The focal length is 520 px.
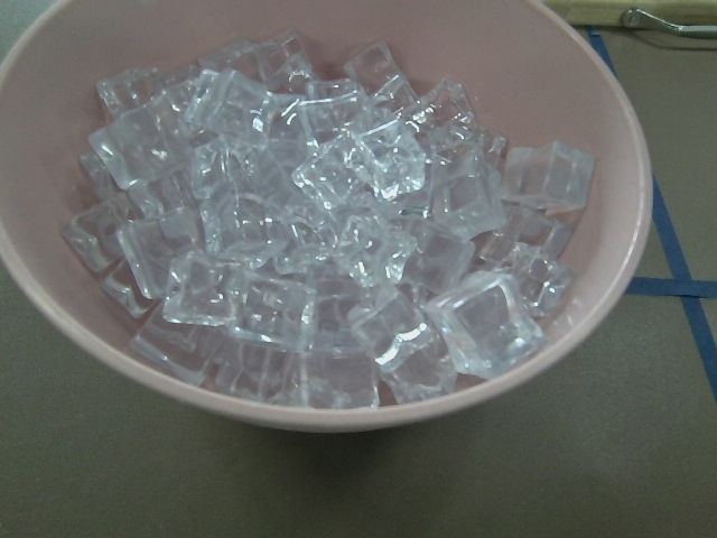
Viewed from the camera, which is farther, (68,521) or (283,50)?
(283,50)

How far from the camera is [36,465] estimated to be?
19.0 centimetres

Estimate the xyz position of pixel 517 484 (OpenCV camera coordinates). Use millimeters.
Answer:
(62, 83, 204)

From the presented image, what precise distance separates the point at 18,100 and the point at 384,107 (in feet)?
0.45

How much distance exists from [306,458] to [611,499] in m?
0.12

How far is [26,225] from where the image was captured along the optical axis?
0.15 m

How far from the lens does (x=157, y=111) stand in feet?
0.63

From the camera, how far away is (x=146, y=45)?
0.21 meters

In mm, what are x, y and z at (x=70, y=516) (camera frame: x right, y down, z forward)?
(-102, 86, 183)

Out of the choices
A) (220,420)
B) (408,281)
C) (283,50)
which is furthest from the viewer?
(283,50)

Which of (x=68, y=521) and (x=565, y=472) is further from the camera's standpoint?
(x=565, y=472)

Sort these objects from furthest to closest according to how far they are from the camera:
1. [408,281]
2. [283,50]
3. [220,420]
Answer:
[283,50]
[220,420]
[408,281]

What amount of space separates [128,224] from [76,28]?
80 mm

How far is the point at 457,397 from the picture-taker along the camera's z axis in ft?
0.40

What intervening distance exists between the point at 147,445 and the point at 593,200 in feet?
0.61

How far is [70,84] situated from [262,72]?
0.249ft

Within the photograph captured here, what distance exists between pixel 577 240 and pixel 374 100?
10.7cm

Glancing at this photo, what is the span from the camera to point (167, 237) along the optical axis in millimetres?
174

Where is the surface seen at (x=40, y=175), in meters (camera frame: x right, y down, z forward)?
(-0.104, -0.032, 0.170)

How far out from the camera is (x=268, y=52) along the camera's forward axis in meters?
0.23

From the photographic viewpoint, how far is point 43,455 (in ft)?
0.63

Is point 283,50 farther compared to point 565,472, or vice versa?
point 283,50

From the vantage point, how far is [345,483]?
19.7 centimetres
